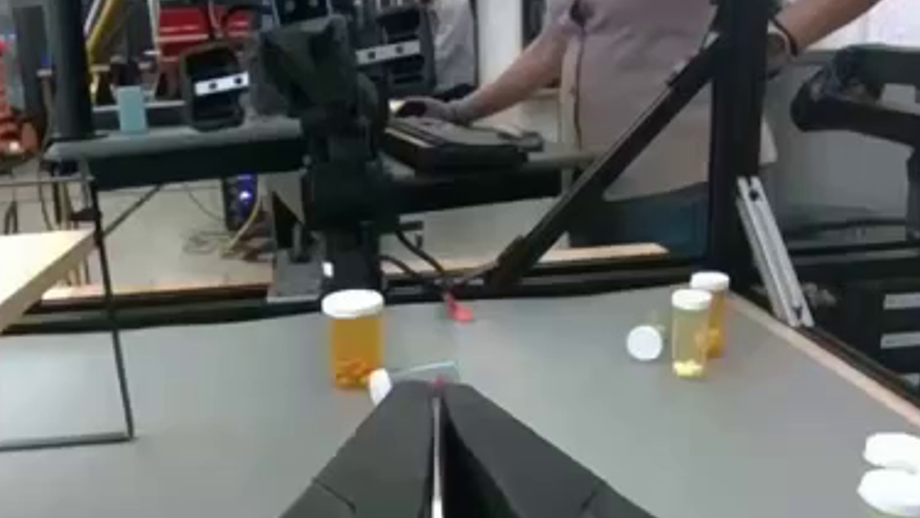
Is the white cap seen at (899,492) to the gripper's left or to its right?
Right
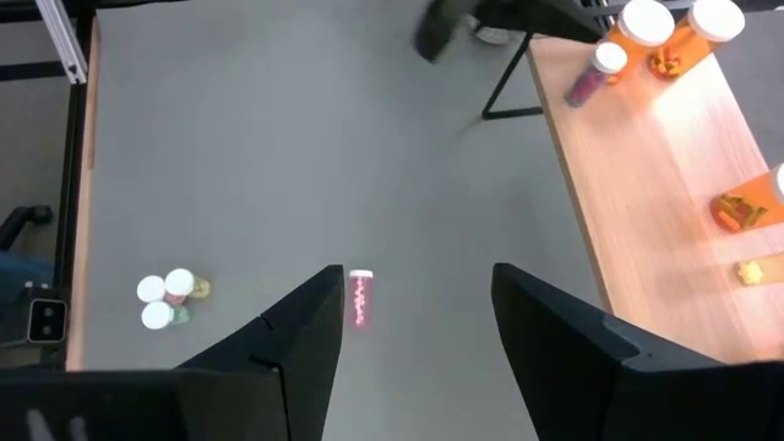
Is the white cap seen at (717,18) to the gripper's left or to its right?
Right
